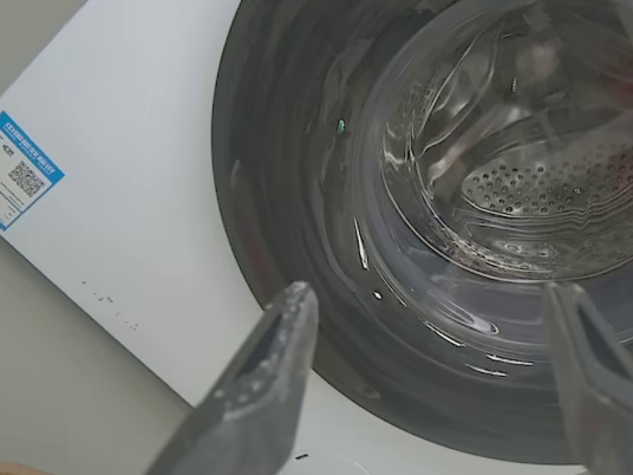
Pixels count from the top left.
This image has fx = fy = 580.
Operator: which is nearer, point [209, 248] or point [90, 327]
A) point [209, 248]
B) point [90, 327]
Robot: A
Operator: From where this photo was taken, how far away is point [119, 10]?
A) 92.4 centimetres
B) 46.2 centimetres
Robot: B
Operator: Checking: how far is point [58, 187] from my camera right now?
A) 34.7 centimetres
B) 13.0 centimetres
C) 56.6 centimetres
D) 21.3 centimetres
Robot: C
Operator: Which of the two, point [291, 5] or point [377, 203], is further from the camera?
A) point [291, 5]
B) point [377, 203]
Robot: B
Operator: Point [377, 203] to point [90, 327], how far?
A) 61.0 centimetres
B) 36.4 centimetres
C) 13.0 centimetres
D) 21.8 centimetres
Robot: B
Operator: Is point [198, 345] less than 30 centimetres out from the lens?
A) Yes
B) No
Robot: B
